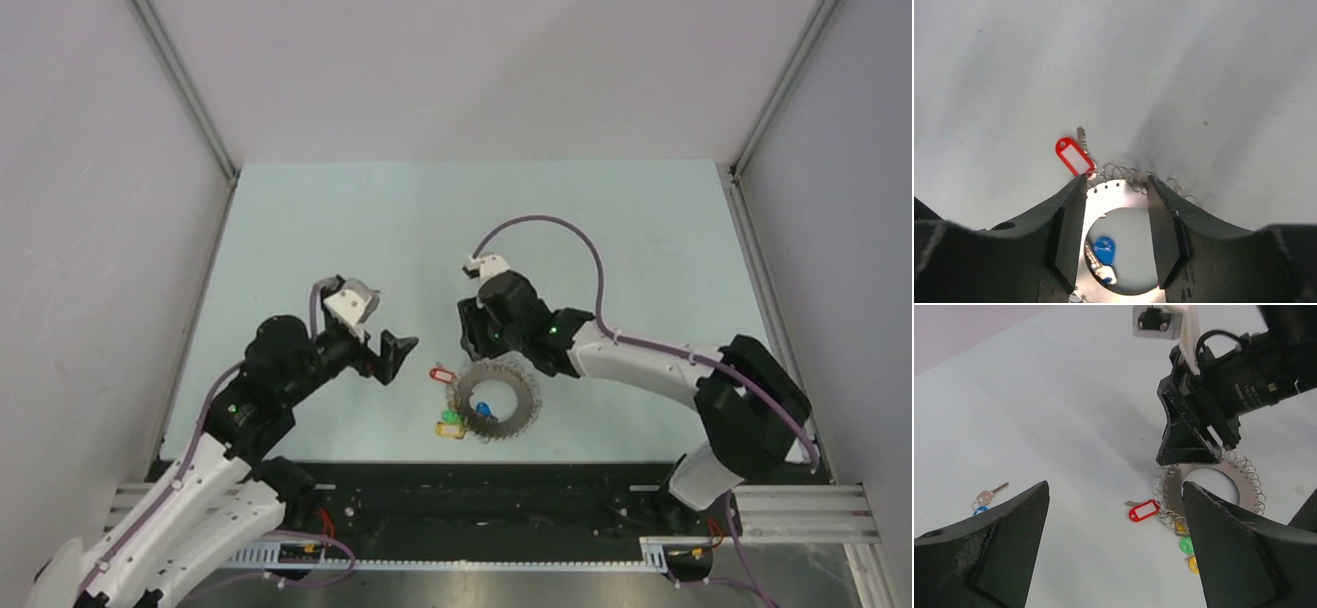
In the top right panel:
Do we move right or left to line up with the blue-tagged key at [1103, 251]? Left.
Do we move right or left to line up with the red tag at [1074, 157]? Left.
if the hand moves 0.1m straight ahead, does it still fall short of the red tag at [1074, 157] No.
